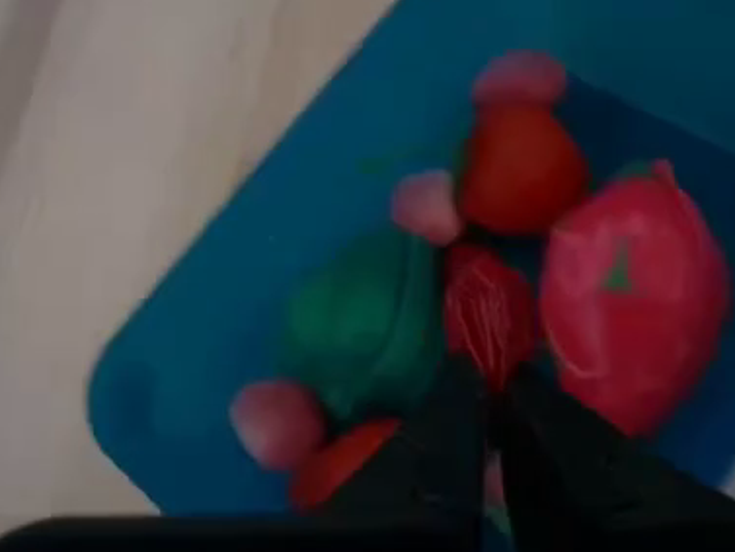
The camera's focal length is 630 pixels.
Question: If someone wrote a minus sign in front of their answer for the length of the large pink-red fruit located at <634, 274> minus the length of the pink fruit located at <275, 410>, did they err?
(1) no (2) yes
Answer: (2) yes

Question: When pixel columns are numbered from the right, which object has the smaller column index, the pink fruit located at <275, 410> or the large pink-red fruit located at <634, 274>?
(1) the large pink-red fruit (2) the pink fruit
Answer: (1) the large pink-red fruit

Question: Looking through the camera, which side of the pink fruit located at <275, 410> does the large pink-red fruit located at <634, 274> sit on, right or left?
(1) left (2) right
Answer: (2) right

